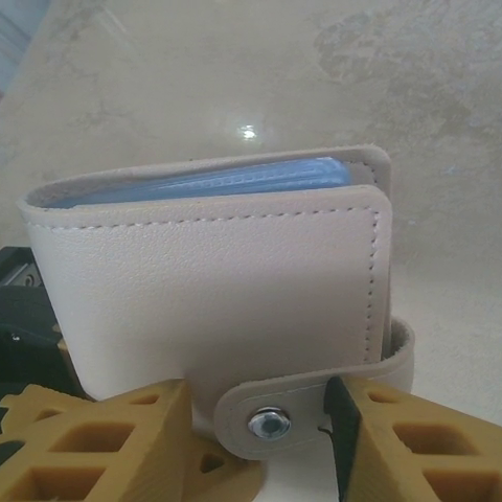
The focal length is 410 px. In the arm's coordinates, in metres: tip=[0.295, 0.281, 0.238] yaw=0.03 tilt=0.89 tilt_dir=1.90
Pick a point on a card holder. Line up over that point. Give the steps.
Card holder: at (221, 292)
Going straight down, the gripper lands at: (265, 397)
Gap right in the image ~ 0.001 m
Gap up in the image ~ 0.019 m
Image right, in the arm's axes = (cos(yaw), sin(yaw)) = (cos(0.03), sin(0.03)) = (1.000, 0.030)
Image up, in the arm's axes = (-sin(yaw), cos(yaw)) = (-0.030, 1.000)
Move = gap right * image right + gap up * image up = 0.001 * (1.000, 0.030) + 0.019 * (-0.030, 1.000) = (0.000, 0.019) m
New position = tip + move = (0.295, 0.281) + (0.000, 0.019) = (0.295, 0.300) m
Length of the move = sqrt(0.000**2 + 0.019**2) = 0.019 m
Lined up to begin with (within 0.02 m)? 0.019 < 0.02, so yes
